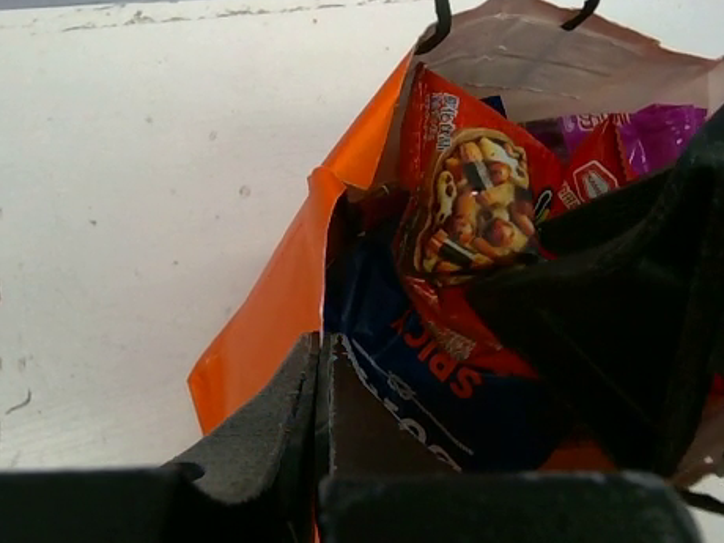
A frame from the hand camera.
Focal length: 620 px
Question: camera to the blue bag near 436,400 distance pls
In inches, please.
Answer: 8.0

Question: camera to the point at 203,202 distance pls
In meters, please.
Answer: 0.405

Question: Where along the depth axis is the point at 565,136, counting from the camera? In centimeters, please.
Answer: 25.2

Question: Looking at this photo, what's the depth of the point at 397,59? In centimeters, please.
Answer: 47.7

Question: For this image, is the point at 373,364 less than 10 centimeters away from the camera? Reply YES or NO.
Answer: NO

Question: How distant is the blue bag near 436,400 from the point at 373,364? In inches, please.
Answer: 0.9

